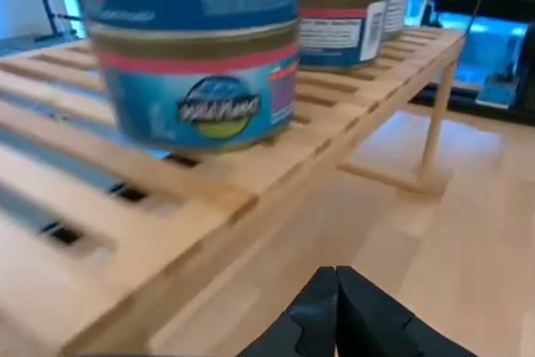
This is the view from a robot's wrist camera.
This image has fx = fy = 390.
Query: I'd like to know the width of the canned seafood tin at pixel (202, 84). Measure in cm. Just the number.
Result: 4.0
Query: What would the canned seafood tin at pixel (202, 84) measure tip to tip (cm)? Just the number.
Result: 6.9
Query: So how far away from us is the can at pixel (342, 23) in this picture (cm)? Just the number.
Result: 22.3
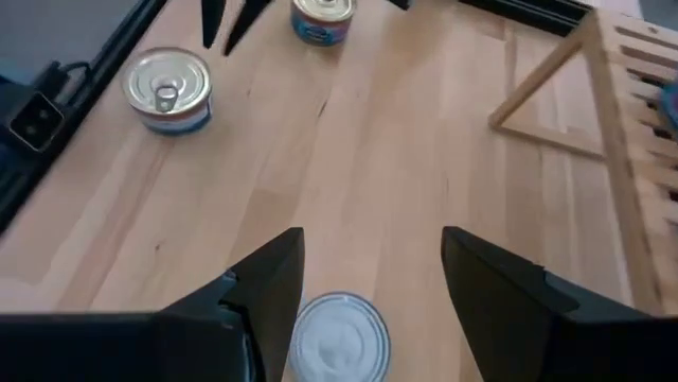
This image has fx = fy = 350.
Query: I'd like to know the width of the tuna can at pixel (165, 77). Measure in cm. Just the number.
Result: 7.9
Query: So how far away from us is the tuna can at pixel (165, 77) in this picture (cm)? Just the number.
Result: 34.4
